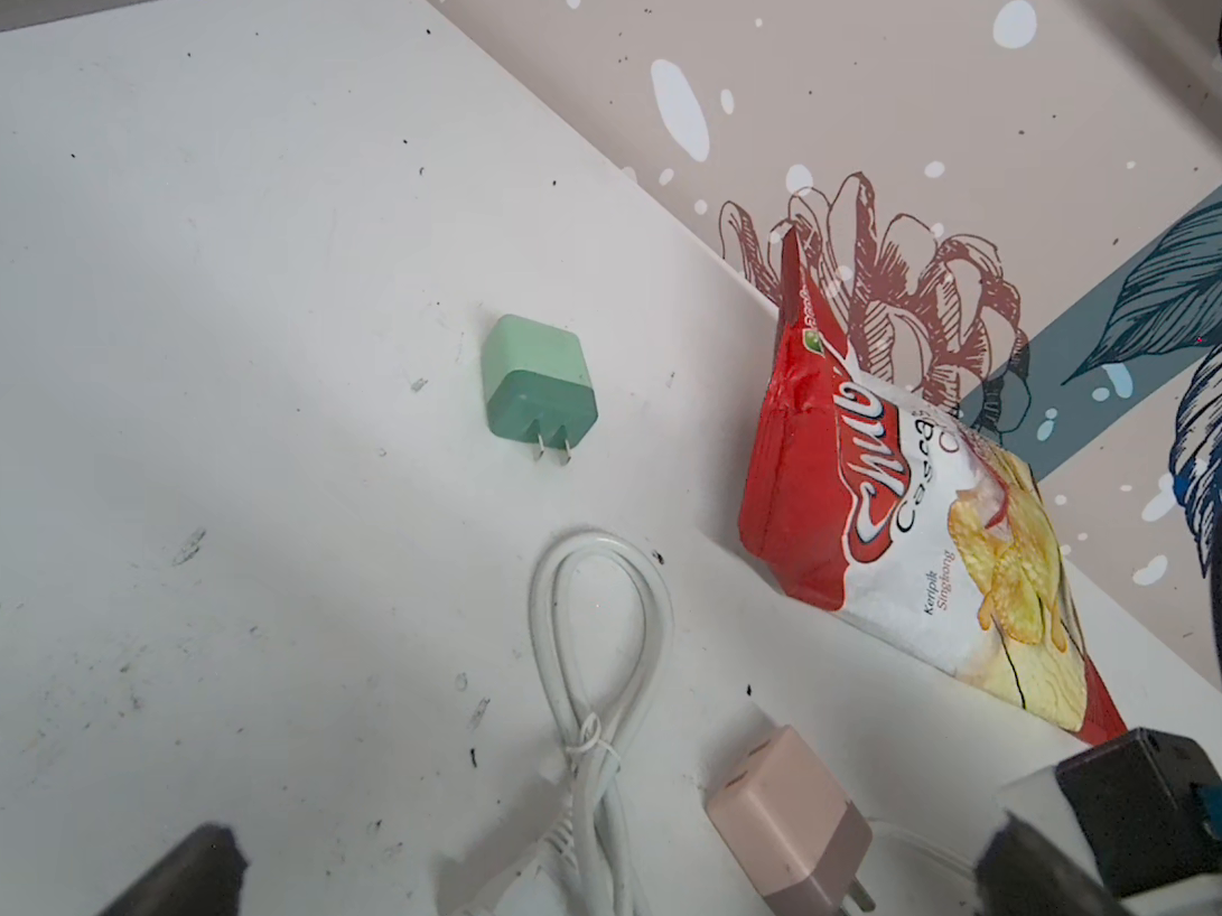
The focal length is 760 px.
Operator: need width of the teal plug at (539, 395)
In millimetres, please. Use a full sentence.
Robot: The estimated width of the teal plug at (539, 395) is 44 mm.
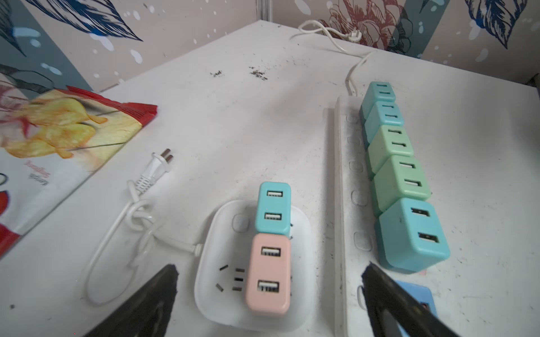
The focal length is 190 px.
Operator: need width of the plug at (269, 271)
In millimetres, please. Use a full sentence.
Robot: The estimated width of the plug at (269, 271) is 26 mm.
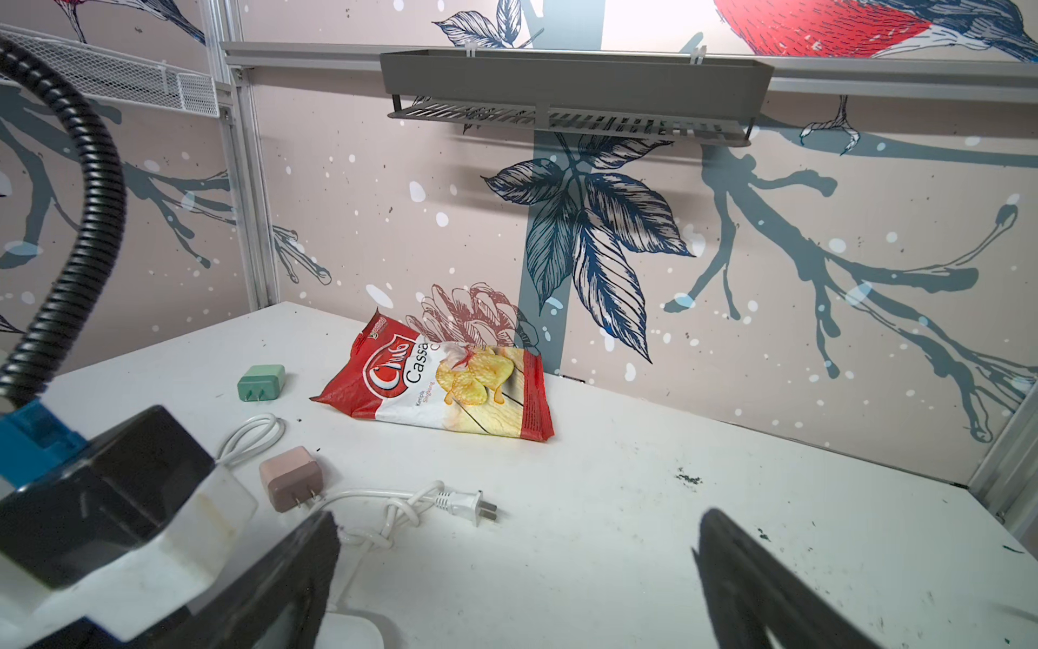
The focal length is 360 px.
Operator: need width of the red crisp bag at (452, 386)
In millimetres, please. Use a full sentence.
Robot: The estimated width of the red crisp bag at (452, 386) is 113 mm.
